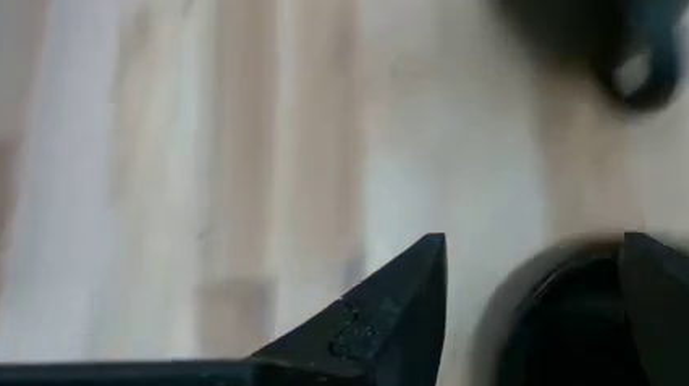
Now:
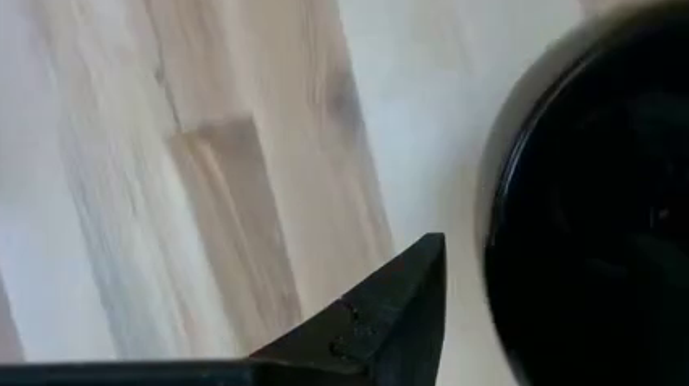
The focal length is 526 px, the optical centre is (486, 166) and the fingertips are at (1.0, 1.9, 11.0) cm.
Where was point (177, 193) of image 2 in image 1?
[187, 338]
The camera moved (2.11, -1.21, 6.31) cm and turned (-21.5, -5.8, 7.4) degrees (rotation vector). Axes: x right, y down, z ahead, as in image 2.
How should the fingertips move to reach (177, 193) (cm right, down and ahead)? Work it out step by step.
In image 1: (187, 338)
Lens distortion: small
With the camera's turn undone = (187, 338) rotated by (21.5, 5.8, -7.4) degrees = (278, 162)
Disparity in x = 278 − 177 = 101 px
Pixels from centre = 278 − 486 = -208 px
Depth = (focal length × move right − pixels from centre × move ahead) ÷ disparity = (526 × 2.11 − (-208) × 6.31) ÷ 101 = (1109.86 − (-1312.48)) ÷ 101 = 2422.34 ÷ 101 = 24.0 cm
Right of the camera ≈ -14.3 cm
Down from the camera ≈ 1.2 cm
From the fingertips = (right, down, depth) − fingertips = (-14.3, 1.2, 24.0) − (1.0, 1.9, 11.0) = (-15.3, -0.7, 13.0) cm
Would the fingertips close on that exact spot? no
